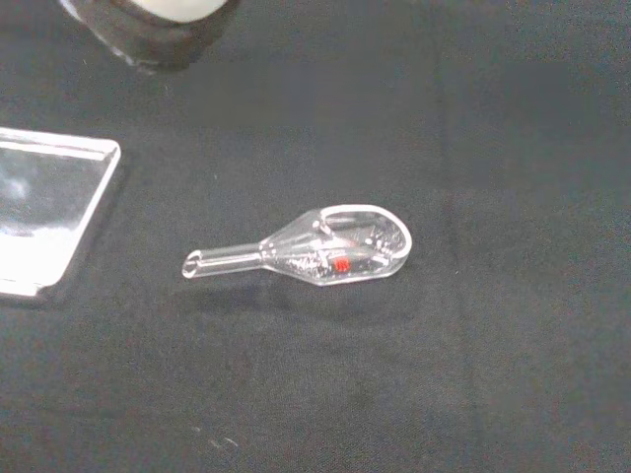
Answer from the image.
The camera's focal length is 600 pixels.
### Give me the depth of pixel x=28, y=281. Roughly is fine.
0.28 metres

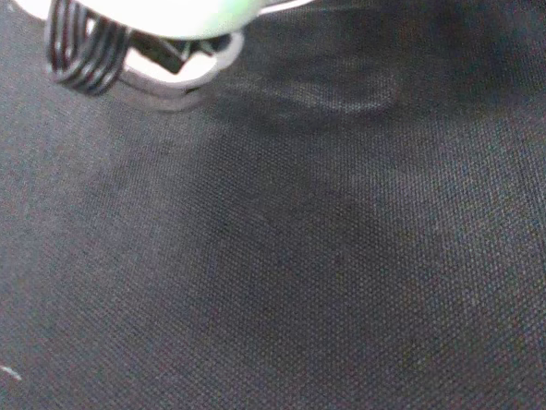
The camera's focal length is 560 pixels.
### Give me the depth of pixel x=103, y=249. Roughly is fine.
0.13 metres

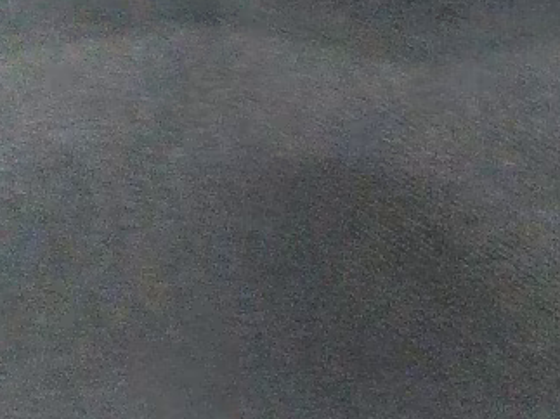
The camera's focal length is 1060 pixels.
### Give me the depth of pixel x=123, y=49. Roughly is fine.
0.16 metres

